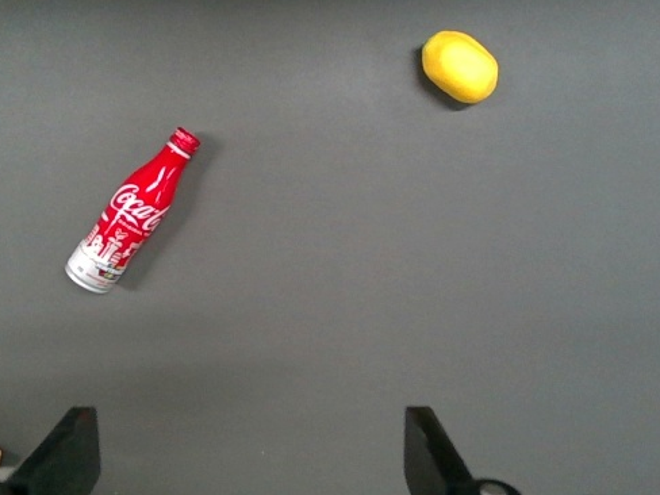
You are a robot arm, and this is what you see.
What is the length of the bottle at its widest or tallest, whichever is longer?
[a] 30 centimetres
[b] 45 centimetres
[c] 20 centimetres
[c]

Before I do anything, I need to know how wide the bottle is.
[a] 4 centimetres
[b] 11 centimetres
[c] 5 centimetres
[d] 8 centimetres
[c]

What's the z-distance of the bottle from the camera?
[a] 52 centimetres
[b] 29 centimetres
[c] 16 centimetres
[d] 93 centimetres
[a]

